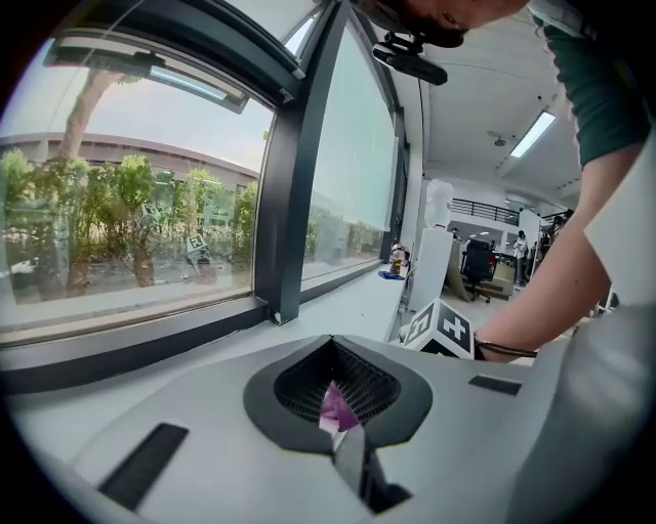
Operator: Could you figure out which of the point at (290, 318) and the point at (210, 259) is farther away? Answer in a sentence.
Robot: The farther one is the point at (290, 318).
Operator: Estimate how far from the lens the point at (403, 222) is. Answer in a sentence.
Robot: The depth is 2491 mm.
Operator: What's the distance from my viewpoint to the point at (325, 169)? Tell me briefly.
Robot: Looks like 629 mm.
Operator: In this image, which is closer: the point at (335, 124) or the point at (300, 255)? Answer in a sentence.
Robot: The point at (300, 255) is in front.
